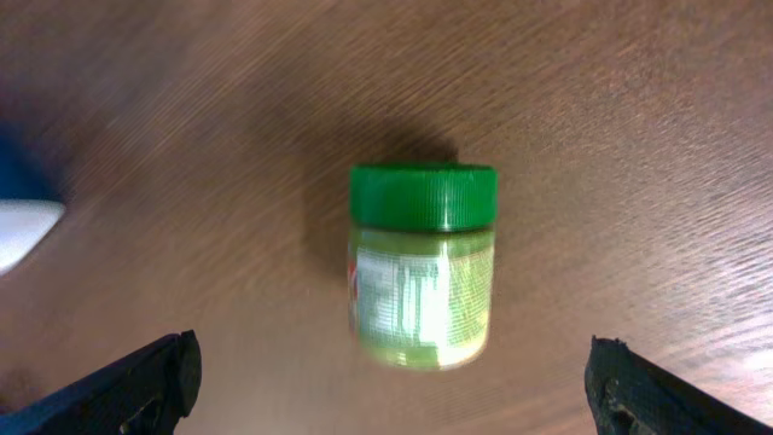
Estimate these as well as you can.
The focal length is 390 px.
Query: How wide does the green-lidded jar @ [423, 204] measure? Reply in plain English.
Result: The green-lidded jar @ [423, 204] measures 6.1 centimetres across.
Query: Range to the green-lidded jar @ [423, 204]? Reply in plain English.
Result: The camera sees the green-lidded jar @ [423, 204] at a depth of 15.0 centimetres.
